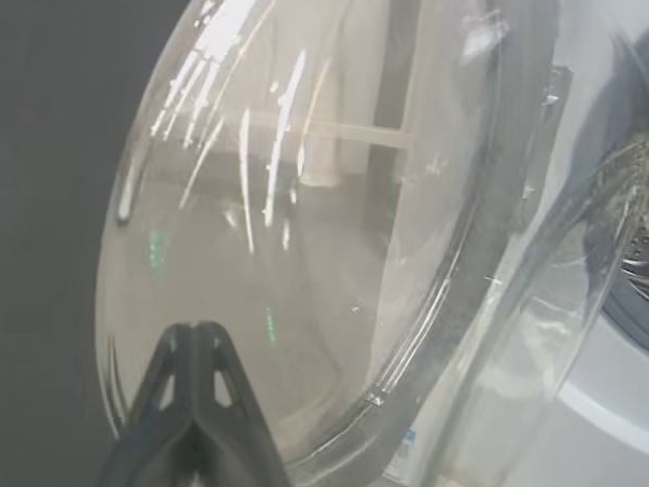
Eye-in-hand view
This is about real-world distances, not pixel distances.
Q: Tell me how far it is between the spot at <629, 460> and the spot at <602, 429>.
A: Roughly 3.6 centimeters.
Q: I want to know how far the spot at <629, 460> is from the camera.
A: Roughly 50.5 centimeters.
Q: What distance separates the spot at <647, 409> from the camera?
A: Roughly 50.0 centimeters.
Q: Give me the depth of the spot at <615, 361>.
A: Roughly 49.4 centimeters.
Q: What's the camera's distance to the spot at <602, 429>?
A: Roughly 50.1 centimeters.
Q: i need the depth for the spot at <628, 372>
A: Roughly 49.4 centimeters.
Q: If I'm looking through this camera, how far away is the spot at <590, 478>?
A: Roughly 52.3 centimeters.
